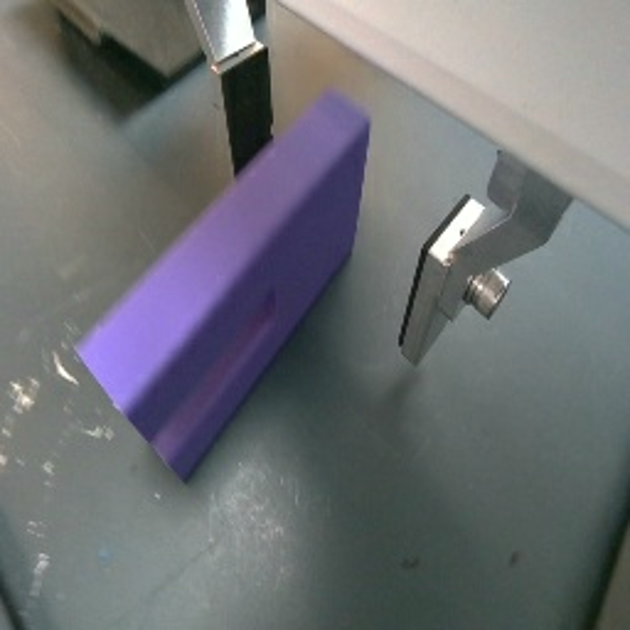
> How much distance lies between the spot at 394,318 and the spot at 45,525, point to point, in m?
Looks like 0.136 m.
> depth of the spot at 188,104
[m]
Approximately 0.207 m.
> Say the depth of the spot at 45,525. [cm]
About 12.5 cm from the camera.
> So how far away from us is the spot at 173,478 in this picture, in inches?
It's roughly 5.2 in from the lens.
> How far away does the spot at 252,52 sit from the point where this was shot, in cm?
15.1 cm, roughly.
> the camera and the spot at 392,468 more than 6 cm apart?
Yes
